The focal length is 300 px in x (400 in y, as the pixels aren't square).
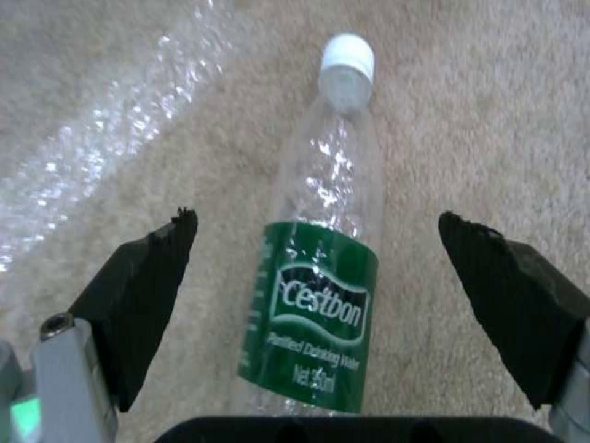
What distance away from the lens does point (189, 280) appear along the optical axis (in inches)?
7.26

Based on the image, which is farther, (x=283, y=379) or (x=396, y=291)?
(x=396, y=291)

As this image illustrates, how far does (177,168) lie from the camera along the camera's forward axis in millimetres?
198

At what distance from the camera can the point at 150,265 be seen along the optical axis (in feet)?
0.288

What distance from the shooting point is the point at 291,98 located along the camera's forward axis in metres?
0.205

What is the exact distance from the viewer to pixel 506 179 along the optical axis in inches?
7.47

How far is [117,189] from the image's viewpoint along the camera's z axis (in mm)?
197

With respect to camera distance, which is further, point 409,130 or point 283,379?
point 409,130

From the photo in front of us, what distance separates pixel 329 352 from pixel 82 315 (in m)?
0.085

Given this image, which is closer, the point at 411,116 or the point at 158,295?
the point at 158,295

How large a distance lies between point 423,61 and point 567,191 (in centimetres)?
10.9

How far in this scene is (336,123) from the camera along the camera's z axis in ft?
0.538

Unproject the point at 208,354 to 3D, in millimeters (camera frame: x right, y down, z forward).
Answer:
(-52, 58, 176)

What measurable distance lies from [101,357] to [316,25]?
205 mm

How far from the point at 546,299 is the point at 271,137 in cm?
15.9

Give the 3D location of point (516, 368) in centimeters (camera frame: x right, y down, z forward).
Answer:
(6.3, 3.1, 8.5)

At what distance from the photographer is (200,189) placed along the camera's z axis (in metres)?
0.195

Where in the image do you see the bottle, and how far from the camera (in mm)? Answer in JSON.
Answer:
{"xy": [320, 271], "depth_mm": 127}
